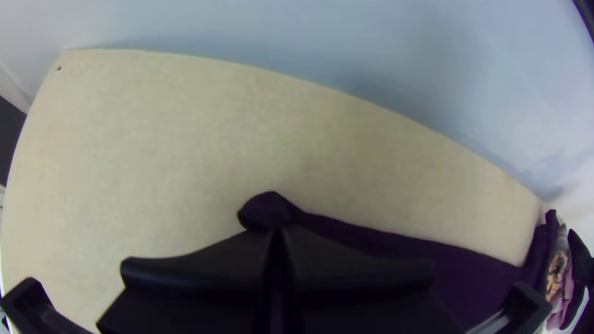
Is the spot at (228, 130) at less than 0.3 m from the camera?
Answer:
yes
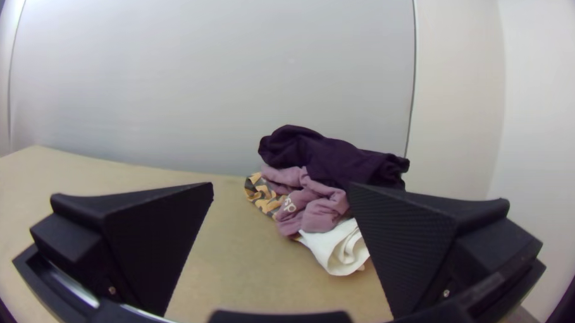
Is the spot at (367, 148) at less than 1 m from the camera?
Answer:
yes
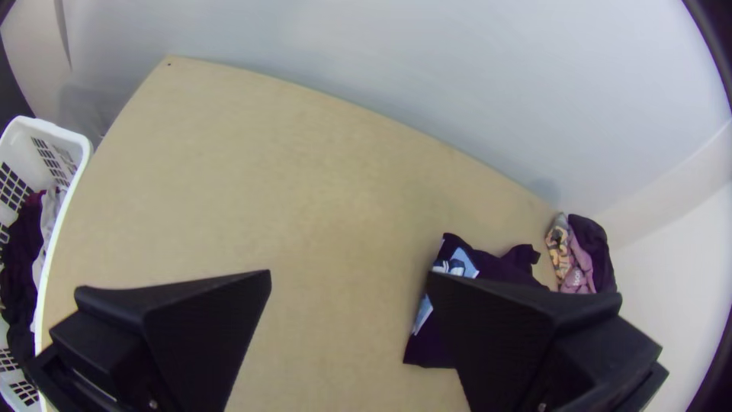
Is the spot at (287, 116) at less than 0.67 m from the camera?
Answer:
yes
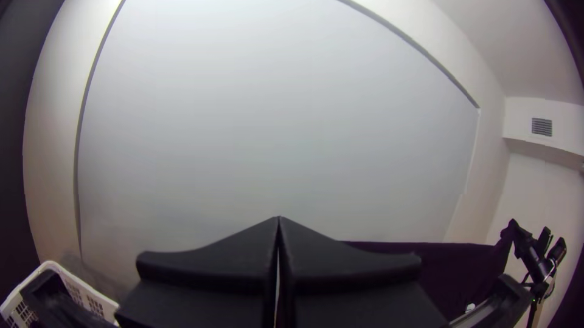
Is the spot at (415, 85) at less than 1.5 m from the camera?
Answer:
yes
